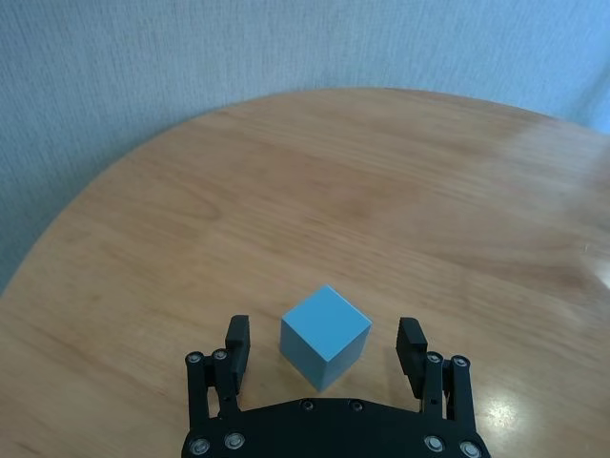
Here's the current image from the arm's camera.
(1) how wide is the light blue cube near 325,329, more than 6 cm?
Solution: No
